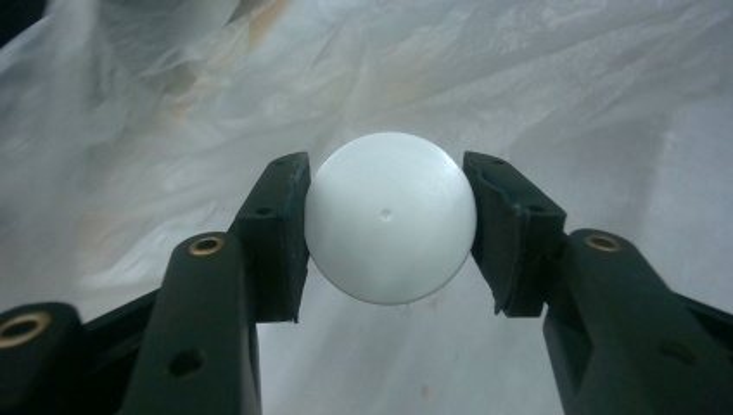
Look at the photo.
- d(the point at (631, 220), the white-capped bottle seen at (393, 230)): 18 centimeters
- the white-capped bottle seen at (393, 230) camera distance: 8 centimeters
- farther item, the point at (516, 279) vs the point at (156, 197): the point at (156, 197)
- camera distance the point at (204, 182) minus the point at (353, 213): 25 centimeters
